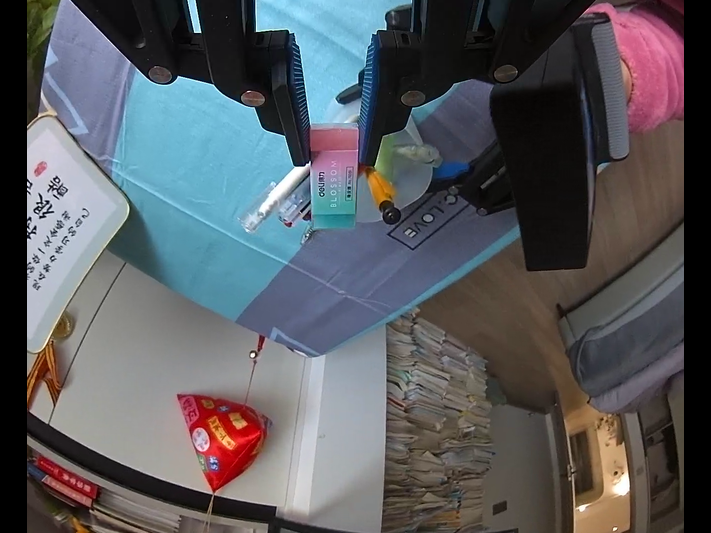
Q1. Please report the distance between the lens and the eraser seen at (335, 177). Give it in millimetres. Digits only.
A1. 125

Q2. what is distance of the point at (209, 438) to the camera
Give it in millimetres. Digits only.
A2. 435

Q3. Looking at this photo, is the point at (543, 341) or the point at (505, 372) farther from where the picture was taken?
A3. point at (505, 372)

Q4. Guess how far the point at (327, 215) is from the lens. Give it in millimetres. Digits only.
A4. 142

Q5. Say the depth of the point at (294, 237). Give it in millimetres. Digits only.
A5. 339

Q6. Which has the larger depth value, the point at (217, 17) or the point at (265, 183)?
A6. point at (265, 183)

